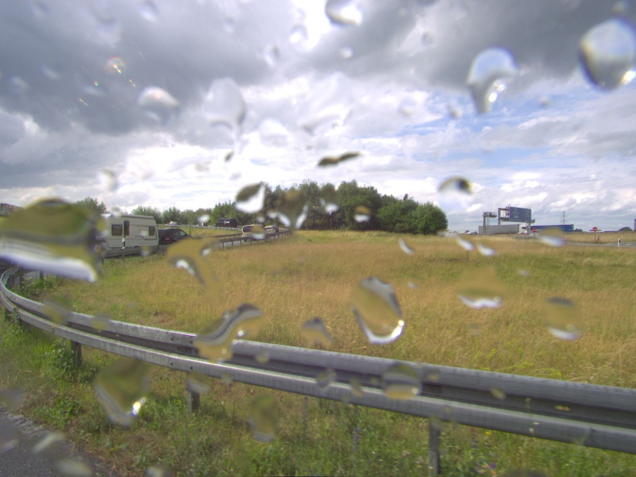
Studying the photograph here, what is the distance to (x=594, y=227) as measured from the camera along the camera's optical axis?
69.0 meters

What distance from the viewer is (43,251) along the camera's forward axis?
26.3 meters

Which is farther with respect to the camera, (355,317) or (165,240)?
(165,240)

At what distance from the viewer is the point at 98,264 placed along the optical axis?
17.5 metres

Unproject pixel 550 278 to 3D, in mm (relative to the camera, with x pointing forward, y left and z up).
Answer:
(19897, -11439, -1909)

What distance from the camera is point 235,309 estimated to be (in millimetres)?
7892

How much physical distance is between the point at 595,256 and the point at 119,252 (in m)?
30.2

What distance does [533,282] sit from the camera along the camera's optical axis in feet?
61.5

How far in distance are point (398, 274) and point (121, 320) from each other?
1659 centimetres

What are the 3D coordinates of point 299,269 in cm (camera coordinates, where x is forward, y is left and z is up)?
(2172, 103, -165)

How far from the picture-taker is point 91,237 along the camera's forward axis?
22859 millimetres

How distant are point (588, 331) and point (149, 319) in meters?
8.88

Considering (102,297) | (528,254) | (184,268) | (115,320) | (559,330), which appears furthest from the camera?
(528,254)

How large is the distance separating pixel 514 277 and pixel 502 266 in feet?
10.9

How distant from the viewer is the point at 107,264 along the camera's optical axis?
18.1 m

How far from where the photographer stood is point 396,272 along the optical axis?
22008 millimetres

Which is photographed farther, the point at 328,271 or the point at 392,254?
the point at 392,254

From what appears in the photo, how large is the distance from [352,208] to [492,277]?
6060 centimetres

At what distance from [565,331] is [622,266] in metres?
19.8

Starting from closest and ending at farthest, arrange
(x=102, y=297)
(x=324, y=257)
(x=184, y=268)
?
(x=102, y=297)
(x=184, y=268)
(x=324, y=257)

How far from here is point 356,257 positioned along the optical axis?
2691 cm

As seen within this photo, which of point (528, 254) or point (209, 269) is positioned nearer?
point (209, 269)

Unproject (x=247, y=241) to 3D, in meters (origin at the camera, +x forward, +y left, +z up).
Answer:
(38.23, 7.05, -0.28)
